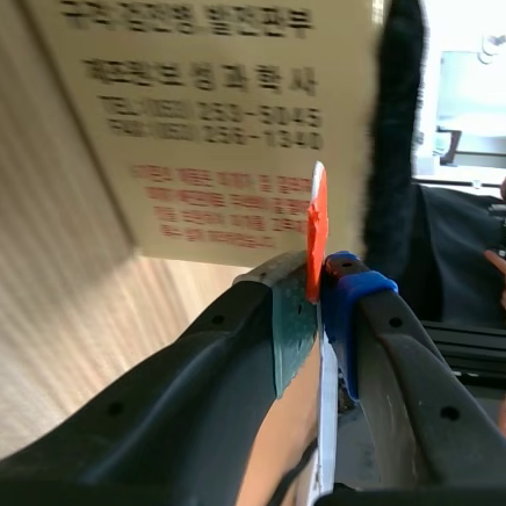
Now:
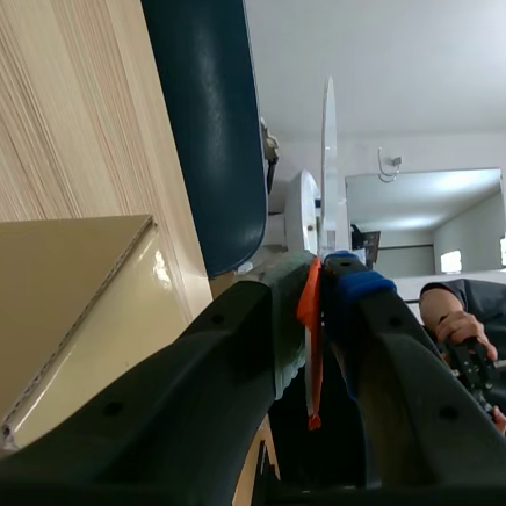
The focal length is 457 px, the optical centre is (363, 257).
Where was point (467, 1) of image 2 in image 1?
out of view
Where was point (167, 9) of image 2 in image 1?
out of view
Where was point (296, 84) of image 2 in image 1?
out of view
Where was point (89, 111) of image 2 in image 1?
out of view
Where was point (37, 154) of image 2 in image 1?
out of view
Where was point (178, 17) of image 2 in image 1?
out of view
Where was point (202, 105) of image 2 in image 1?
out of view
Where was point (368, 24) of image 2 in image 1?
out of view
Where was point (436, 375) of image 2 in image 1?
on the gripper
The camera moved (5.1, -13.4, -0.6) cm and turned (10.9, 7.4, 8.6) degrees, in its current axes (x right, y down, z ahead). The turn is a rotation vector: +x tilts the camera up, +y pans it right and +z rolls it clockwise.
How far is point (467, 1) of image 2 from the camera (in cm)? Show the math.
Same point in image 1: out of view, so can't triangulate
Estimated depth ≈ 148.6 cm
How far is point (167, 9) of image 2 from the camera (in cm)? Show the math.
Same point in image 1: out of view, so can't triangulate
Estimated depth ≈ 43.0 cm
